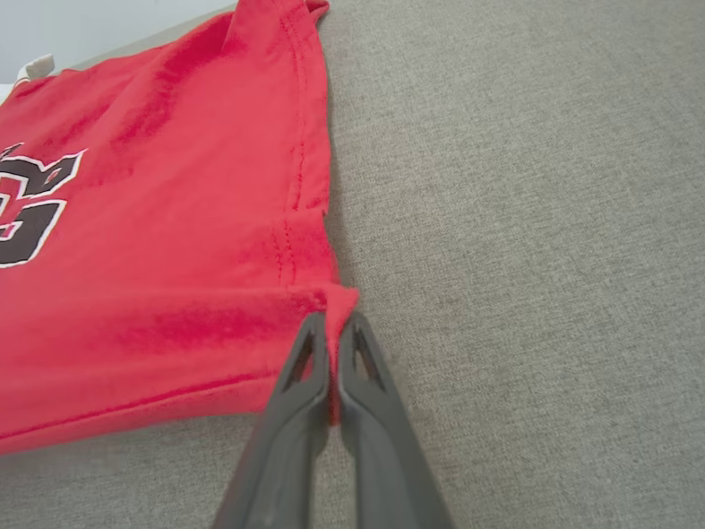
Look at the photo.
Seen from the camera, of pixel (314, 287) and pixel (447, 138) the further one is pixel (447, 138).
Pixel (414, 22) lies at a distance from pixel (447, 138) of about 0.11 metres.
In this image, the depth of pixel (560, 478) is roughly 0.12 metres.
